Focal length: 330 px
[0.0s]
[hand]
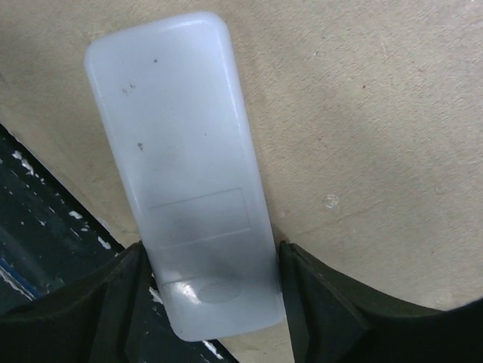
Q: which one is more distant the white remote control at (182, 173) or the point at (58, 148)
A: the point at (58, 148)
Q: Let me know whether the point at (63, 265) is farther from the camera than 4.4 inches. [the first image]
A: yes
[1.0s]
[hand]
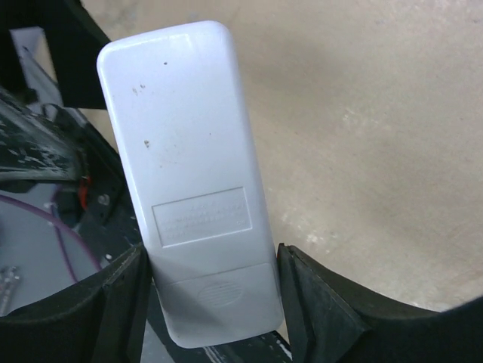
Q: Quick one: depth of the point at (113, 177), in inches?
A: ~15.5 inches
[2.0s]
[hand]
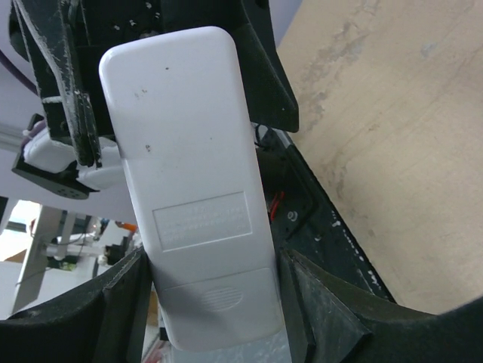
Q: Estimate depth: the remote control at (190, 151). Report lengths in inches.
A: ~5.0 inches
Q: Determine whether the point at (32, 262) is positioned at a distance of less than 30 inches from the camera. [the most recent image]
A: no
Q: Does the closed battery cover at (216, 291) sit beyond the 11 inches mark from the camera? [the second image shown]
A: no
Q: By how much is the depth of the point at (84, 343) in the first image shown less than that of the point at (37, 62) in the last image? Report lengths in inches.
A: 3.9 inches
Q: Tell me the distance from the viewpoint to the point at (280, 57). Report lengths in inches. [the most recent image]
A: ~24.3 inches
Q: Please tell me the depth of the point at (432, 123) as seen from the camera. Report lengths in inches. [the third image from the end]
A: ~5.1 inches
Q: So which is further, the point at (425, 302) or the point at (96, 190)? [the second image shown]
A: the point at (96, 190)
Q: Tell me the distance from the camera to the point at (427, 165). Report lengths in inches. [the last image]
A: ~11.7 inches
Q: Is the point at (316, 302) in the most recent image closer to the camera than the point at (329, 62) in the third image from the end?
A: yes
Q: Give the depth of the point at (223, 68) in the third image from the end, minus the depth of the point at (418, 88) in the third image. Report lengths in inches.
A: -8.4 inches
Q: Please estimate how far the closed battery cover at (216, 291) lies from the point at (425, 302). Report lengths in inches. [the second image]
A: ~6.2 inches
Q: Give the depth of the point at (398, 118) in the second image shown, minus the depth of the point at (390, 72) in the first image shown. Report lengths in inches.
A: 4.0 inches
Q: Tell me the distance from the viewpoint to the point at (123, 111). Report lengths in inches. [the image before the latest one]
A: ~4.8 inches
